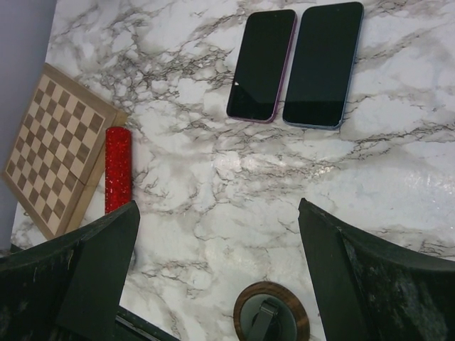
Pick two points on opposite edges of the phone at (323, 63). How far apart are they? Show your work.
Physical span ~ 7.0 cm
Opposite edges: (293, 57), (351, 69)
Span in pixels = sqrt((351 - 293)**2 + (69 - 57)**2) = 59 px
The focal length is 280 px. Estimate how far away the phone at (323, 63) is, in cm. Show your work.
Distance = focal length * physical span / span in pixels = 280 * 7.0 / 59 = 33.2 cm
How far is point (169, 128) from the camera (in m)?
0.440
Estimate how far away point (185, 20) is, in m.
0.449
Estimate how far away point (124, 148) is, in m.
0.452
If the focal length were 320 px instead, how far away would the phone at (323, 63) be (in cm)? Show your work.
Distance = focal length * physical span / span in pixels = 320 * 7.0 / 59 = 38.0 cm
